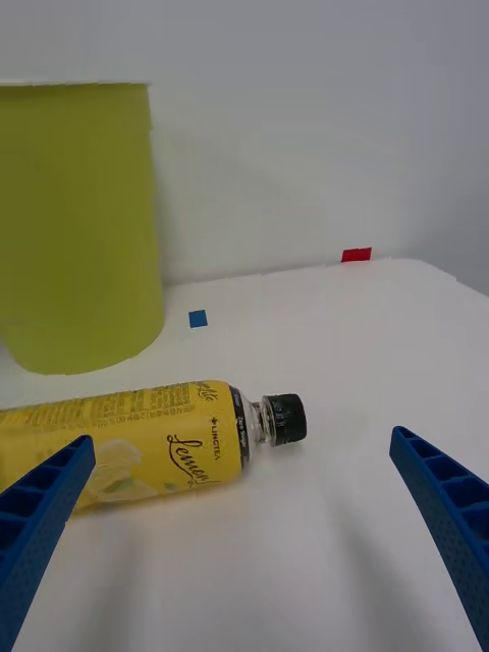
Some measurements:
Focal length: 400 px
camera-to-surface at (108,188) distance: 12.0in
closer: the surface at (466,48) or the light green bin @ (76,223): the light green bin @ (76,223)
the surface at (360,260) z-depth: 22.8in
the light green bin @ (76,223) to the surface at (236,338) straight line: 7.2in
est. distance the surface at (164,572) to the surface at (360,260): 19.0in
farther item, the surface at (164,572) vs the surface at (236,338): the surface at (236,338)
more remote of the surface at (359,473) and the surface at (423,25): the surface at (423,25)
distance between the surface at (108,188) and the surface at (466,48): 17.8in
